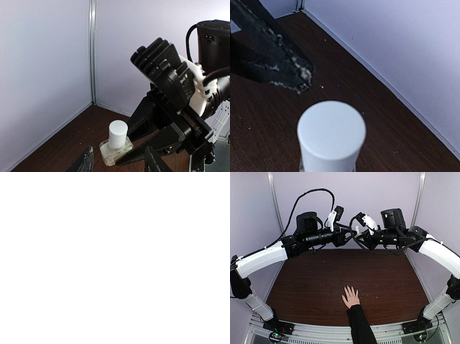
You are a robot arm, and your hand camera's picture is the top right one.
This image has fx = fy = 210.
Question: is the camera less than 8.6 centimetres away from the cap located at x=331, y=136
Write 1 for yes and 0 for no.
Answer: 1

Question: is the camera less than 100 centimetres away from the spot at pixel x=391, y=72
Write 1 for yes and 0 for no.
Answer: 1

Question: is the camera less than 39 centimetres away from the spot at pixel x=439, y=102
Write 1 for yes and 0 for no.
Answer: 0

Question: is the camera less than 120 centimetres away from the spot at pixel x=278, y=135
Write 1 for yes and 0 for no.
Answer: 1

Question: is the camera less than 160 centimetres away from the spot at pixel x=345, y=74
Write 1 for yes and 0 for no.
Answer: 1

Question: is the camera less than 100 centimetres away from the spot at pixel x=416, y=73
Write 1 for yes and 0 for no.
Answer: 1

